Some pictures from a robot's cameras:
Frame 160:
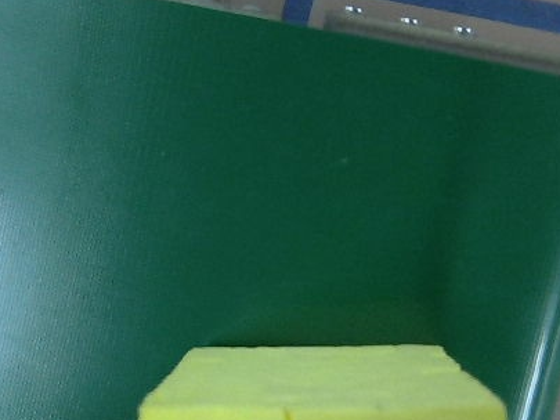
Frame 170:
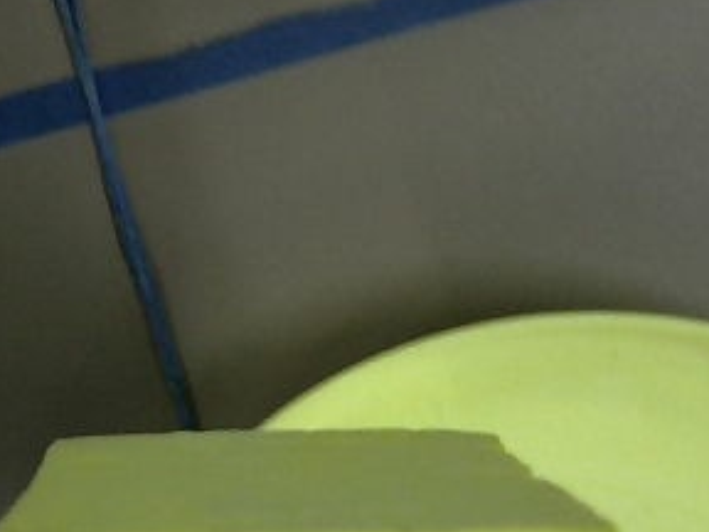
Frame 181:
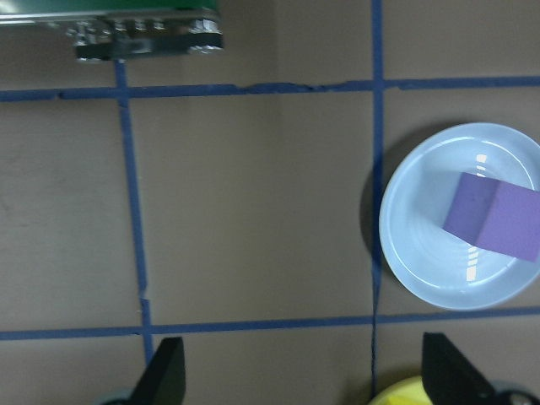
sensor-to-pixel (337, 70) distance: 14.6 inches
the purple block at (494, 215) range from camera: 13.3 inches
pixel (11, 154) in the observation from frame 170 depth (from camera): 9.1 inches
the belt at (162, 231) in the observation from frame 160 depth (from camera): 6.5 inches
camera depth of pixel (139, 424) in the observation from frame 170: 9.7 inches
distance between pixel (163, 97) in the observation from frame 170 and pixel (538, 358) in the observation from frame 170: 3.7 inches
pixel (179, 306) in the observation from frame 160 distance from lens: 6.5 inches
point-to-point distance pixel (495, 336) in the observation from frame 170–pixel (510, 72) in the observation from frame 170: 2.1 inches
